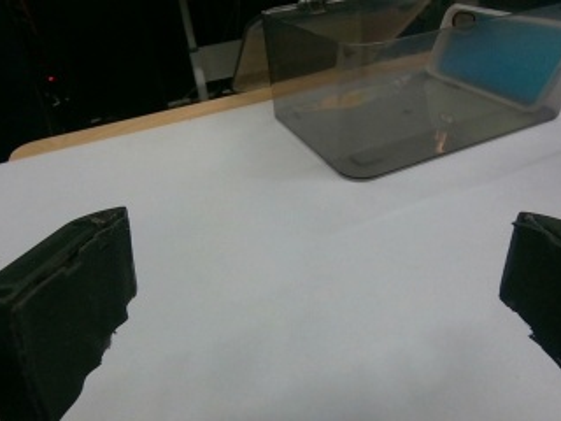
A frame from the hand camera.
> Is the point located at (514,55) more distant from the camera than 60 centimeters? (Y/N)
N
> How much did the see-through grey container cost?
The photo can't show that.
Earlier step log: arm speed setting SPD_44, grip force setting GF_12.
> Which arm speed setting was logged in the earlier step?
SPD_44
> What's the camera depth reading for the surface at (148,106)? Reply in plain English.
The surface at (148,106) sits about 166.6 centimeters away.
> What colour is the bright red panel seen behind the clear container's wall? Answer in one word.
Blue
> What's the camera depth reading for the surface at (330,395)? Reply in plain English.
It's about 16.1 centimeters away.
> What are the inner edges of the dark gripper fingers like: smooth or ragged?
They look ragged, with torn, uneven edges.
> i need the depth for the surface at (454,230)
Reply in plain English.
23.5 centimeters or so.
